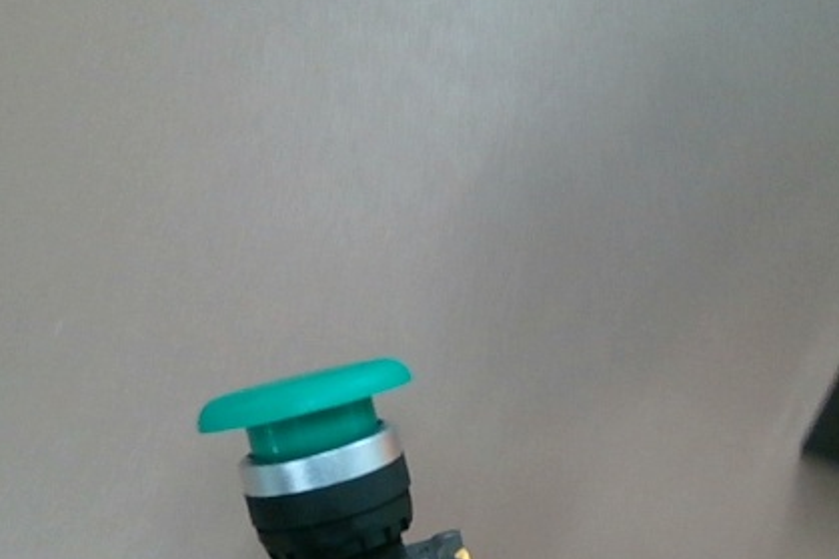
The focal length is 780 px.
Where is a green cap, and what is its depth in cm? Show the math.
Pixel: (315, 413)
Opposite edges: (298, 377), (317, 451)
Apparent size = √((317 − 298)² + (451 − 377)²) = 76 px
Real size ≈ 1.3 cm
Distance from the camera = focal length × real size / apparent size = 780 × 1.3 / 76 = 13.3 cm
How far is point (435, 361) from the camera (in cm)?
26.2
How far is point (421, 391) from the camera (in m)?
0.26
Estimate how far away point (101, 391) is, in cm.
25.7
